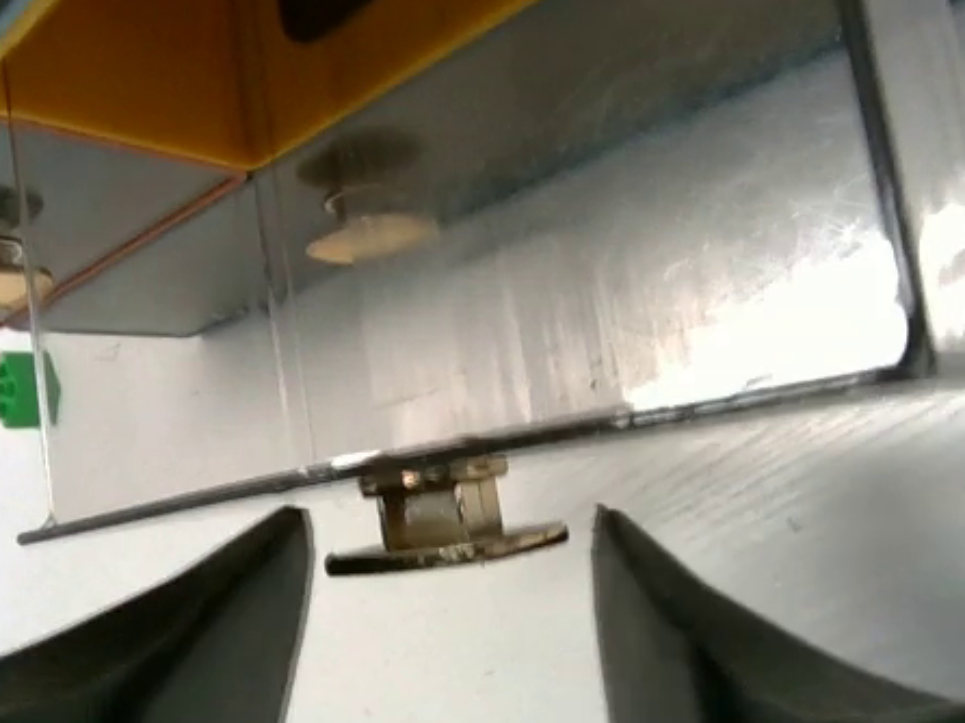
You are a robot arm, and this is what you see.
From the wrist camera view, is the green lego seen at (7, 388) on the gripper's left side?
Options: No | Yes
Yes
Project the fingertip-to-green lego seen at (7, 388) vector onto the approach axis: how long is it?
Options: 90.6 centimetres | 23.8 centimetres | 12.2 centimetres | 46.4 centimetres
23.8 centimetres
